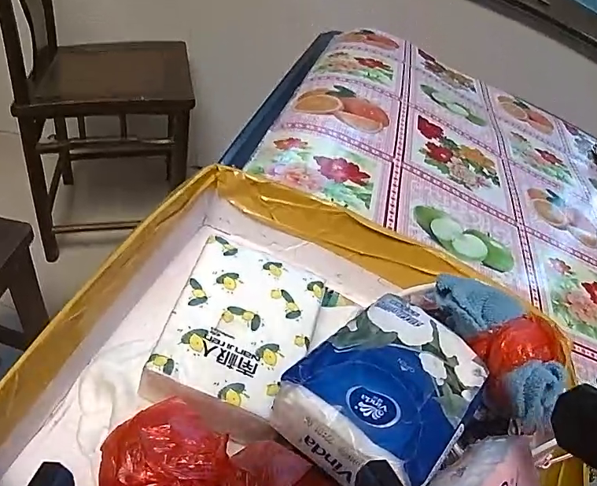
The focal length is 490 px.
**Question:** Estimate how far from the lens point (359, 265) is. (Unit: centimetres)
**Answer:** 26.5 cm.

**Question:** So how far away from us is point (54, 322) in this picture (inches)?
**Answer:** It's 6.3 in away.

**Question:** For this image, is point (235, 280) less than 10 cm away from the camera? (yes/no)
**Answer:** No

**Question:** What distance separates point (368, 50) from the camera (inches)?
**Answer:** Its depth is about 22.6 in.

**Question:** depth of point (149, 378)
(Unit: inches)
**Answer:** It's about 6.0 in away.

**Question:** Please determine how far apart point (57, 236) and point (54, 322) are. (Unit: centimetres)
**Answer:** Around 126.9 cm, point to point.

